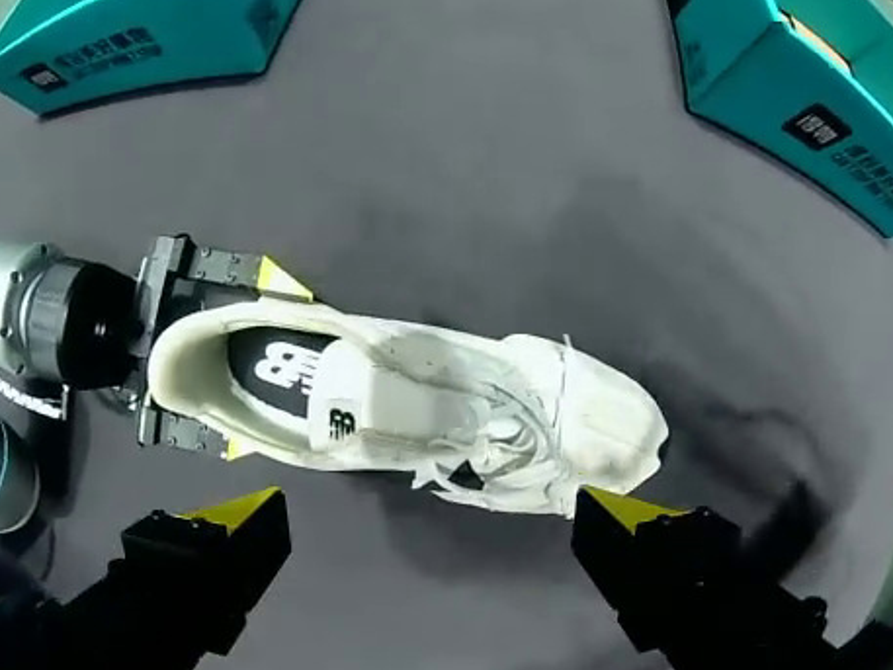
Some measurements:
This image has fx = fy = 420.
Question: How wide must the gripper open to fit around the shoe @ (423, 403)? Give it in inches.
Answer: I'd put it at 2.7 in.

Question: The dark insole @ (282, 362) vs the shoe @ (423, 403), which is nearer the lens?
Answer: I'd say the shoe.

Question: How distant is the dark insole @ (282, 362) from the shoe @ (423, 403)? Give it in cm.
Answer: It's about 9.7 cm.

